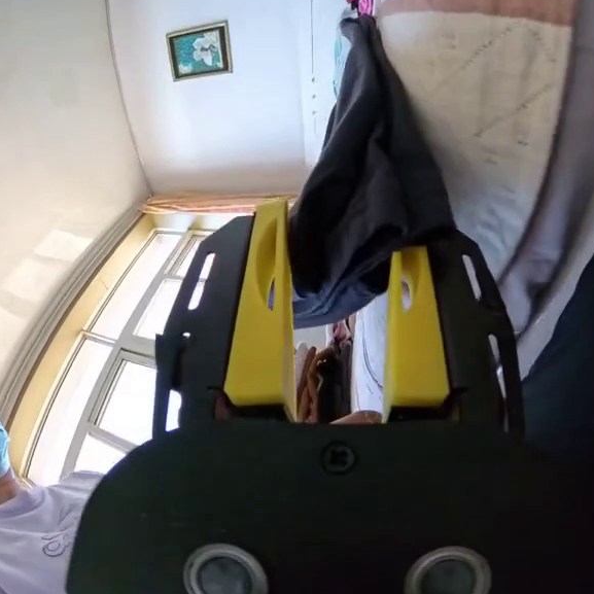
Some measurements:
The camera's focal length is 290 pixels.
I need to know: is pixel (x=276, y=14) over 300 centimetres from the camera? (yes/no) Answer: No
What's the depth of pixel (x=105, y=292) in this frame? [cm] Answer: About 268.7 centimetres from the camera.
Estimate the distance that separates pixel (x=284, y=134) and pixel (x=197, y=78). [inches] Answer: Somewhere around 40.8 inches.
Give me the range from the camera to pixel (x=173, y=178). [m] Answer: I'd estimate 3.029 metres.
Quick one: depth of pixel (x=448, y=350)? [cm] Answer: Depth: 6.7 centimetres.
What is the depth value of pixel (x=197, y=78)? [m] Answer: Pixel (x=197, y=78) sits about 2.146 metres away.
